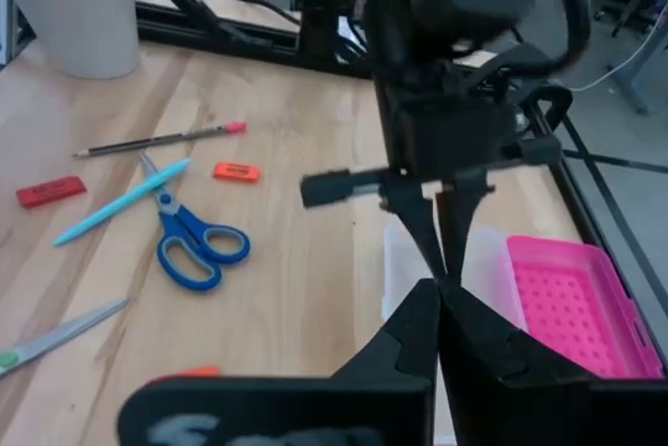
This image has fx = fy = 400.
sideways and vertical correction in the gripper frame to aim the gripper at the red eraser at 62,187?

13.0 inches left, 1.7 inches down

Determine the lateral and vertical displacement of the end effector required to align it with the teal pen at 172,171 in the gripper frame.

9.6 inches left, 1.5 inches down

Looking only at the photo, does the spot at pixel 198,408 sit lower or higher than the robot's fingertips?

lower

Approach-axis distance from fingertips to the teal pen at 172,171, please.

12.4 inches

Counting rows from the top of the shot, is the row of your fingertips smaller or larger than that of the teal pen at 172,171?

larger

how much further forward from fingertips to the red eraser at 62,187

10.7 inches

